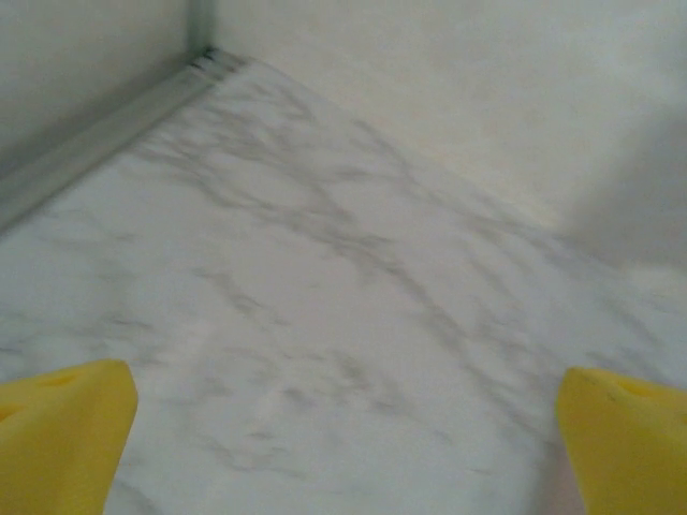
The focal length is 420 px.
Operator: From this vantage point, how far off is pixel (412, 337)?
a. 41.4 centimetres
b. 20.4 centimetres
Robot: a
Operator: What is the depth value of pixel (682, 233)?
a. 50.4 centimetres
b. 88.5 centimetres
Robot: a
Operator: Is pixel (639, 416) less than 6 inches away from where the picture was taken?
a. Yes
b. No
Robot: a
